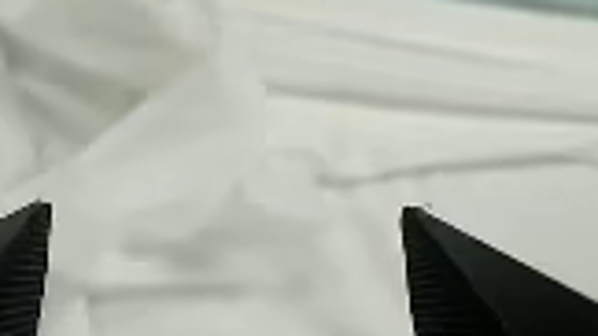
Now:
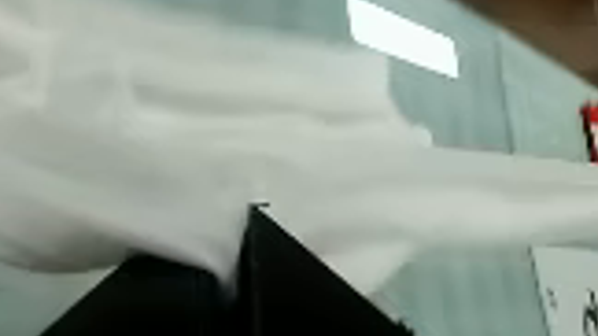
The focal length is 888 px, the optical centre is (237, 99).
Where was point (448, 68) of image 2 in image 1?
out of view
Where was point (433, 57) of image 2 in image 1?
out of view
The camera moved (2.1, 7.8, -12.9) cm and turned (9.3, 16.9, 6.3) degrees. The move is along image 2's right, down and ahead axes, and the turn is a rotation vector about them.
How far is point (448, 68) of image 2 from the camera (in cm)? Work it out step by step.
Same point in image 1: out of view, so can't triangulate
Depth ~ 94.9 cm
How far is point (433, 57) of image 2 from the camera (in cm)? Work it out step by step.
Same point in image 1: out of view, so can't triangulate
Depth ~ 92.4 cm
